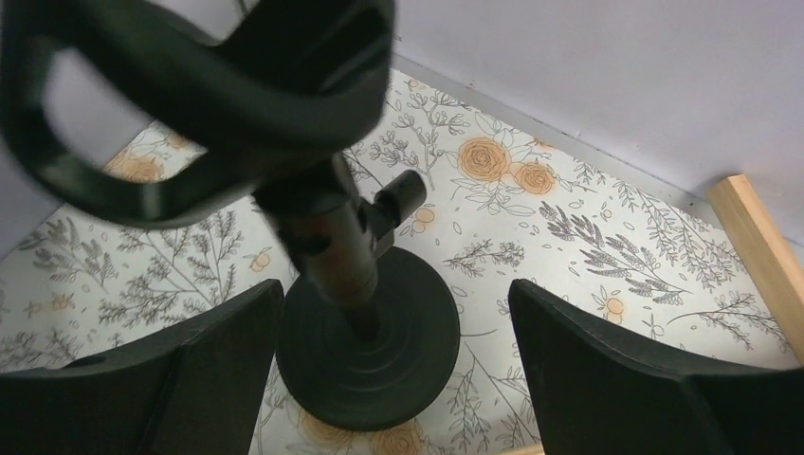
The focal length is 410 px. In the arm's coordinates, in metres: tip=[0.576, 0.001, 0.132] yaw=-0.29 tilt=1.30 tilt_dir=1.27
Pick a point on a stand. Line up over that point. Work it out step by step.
Stand: pixel (398, 371)
Spot straight below the gripper: (394, 333)
Gap right in the picture ≈ 0.003 m
Gap up in the picture ≈ -0.021 m
Picture right, in the arm's axes = (cos(yaw), sin(yaw)) = (cos(-0.29), sin(-0.29)) = (0.958, -0.286)
Picture up, in the arm's axes = (-sin(yaw), cos(yaw)) = (0.286, 0.958)
Move = gap right × picture right + gap up × picture up = 0.003 × (0.958, -0.286) + (-0.021) × (0.286, 0.958) = (-0.003, -0.021) m
Goal = tip + move = (0.576, 0.001) + (-0.003, -0.021) = (0.573, -0.020) m
Distance to move = √((-0.003)² + (-0.021)²) = 0.021 m
Lined up already (within 0.02 m)? 0.021 ≥ 0.02, so no
